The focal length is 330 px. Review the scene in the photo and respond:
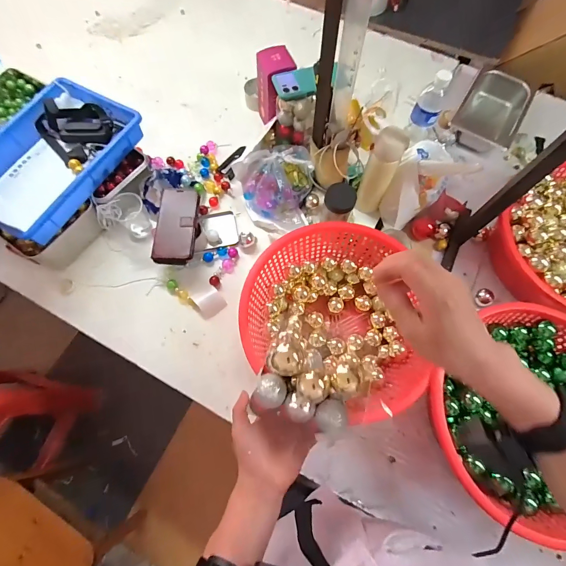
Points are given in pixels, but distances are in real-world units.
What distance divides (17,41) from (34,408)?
3.889 feet

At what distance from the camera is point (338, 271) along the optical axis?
708 millimetres

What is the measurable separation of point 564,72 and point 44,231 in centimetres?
142.6

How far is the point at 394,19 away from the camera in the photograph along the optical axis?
3.546 ft

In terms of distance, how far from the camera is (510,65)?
1.085m

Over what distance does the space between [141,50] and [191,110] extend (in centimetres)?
31.5

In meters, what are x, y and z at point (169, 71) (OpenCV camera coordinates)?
(-0.350, -0.654, 1.015)

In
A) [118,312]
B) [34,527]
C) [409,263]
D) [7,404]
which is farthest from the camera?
[7,404]

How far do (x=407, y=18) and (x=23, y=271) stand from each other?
137.3 cm

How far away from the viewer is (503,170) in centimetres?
88.1

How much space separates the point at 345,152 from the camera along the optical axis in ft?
2.475

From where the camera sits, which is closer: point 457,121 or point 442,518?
point 442,518

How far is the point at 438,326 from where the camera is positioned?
0.292 m

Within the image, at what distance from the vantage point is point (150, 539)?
3.774 ft

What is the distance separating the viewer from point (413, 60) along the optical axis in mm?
989

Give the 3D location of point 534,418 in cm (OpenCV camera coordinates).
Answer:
(22.4, 12.1, 29.3)

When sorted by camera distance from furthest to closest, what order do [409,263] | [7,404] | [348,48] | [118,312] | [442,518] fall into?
[7,404], [118,312], [442,518], [348,48], [409,263]

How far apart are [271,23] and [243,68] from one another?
0.745ft

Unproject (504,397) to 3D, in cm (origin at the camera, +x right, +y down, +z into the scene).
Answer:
(20.1, 10.3, 29.7)

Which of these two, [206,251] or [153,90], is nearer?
[206,251]

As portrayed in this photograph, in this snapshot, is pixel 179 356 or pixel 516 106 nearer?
pixel 179 356

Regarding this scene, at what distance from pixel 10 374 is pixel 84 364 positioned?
0.253 m

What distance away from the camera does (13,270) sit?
2.460 feet
